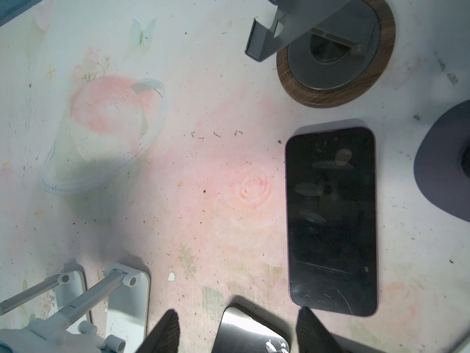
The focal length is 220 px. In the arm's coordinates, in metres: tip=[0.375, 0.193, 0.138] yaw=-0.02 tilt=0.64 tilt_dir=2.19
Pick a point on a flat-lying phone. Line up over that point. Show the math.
Flat-lying phone: at (248, 347)
Going straight down, the gripper lands at: (285, 256)
Error right in the picture ≈ -0.036 m
Error up in the picture ≈ -0.085 m
Picture right, in the arm's axes = (cos(yaw), sin(yaw)) = (cos(-0.02), sin(-0.02)) = (1.000, -0.020)
Picture up, in the arm's axes = (-sin(yaw), cos(yaw)) = (0.020, 1.000)
Move = error right × picture right + error up × picture up = -0.036 × (1.000, -0.020) + (-0.085) × (0.020, 1.000) = (-0.038, -0.084) m
Target = tip + move = (0.375, 0.193) + (-0.038, -0.084) = (0.337, 0.109) m
Length of the move = √((-0.038)² + (-0.084)²) = 0.092 m
Lined up before the move (within 0.02 m)? 0.092 ≥ 0.02, so no
